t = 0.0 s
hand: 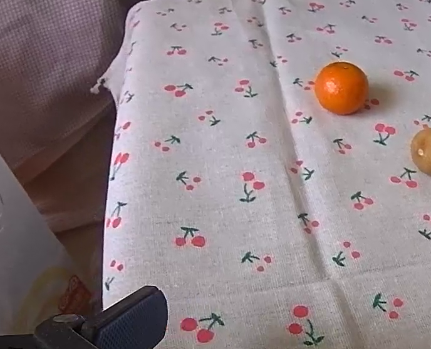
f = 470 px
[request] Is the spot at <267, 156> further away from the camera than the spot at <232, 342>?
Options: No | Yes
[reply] Yes
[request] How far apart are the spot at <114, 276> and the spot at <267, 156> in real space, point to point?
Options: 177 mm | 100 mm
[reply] 100 mm
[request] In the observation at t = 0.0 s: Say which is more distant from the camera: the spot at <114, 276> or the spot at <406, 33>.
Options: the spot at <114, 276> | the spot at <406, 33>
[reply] the spot at <406, 33>
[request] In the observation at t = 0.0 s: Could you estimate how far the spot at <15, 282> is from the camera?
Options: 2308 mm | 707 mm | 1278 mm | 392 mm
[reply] 392 mm
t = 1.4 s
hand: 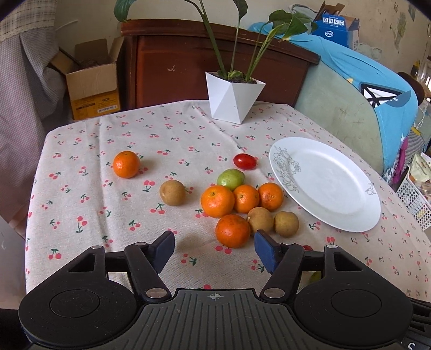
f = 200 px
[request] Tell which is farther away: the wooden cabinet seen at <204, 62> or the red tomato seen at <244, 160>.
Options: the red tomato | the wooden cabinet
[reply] the wooden cabinet
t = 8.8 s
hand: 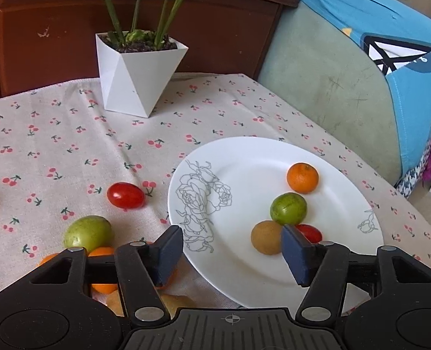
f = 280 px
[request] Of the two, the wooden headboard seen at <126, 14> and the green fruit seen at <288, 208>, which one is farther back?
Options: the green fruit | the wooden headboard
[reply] the wooden headboard
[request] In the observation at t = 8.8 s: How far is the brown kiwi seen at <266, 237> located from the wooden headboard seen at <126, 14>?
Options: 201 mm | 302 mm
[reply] 302 mm
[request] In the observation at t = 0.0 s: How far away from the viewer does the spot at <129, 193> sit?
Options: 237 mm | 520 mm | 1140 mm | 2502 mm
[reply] 237 mm
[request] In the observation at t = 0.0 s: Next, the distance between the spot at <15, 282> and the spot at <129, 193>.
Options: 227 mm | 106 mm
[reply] 227 mm
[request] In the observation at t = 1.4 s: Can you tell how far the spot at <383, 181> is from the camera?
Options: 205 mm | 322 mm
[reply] 322 mm
